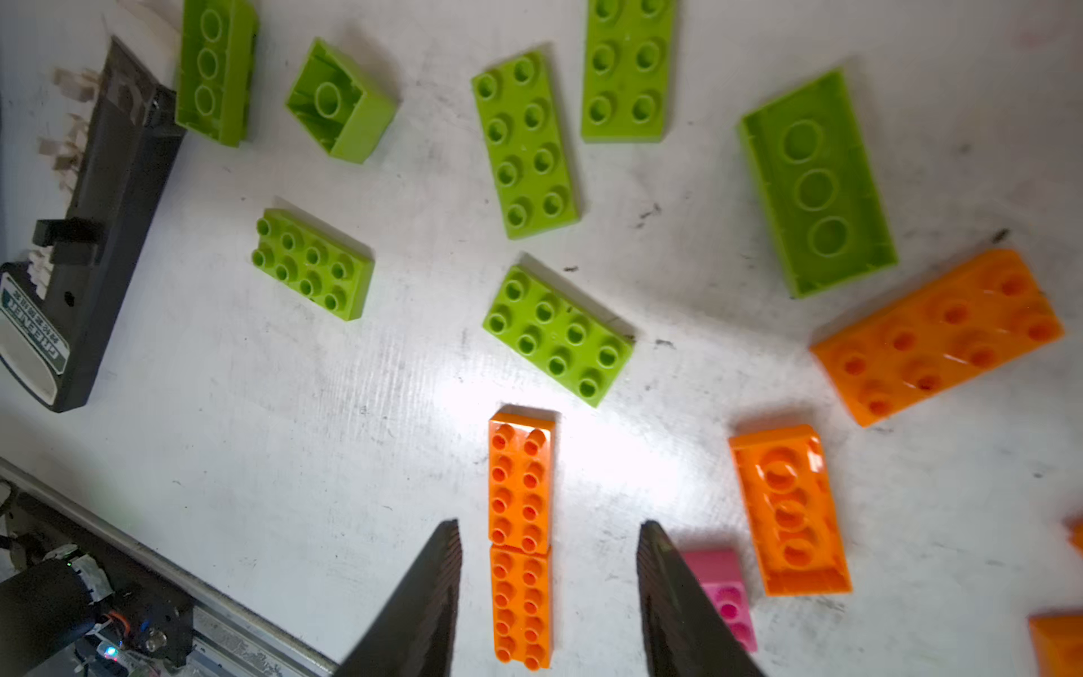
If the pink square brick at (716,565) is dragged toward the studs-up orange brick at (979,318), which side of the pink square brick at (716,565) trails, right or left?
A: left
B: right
A
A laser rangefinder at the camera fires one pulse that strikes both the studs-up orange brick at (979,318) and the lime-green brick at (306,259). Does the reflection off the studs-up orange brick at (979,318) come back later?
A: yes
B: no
B
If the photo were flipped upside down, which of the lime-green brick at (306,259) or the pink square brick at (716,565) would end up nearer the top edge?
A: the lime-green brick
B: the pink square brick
B
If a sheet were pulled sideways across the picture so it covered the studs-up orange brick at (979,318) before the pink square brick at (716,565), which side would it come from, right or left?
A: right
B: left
A
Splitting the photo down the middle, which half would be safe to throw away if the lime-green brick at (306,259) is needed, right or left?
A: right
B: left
A
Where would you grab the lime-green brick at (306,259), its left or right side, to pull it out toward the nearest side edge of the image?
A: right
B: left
B
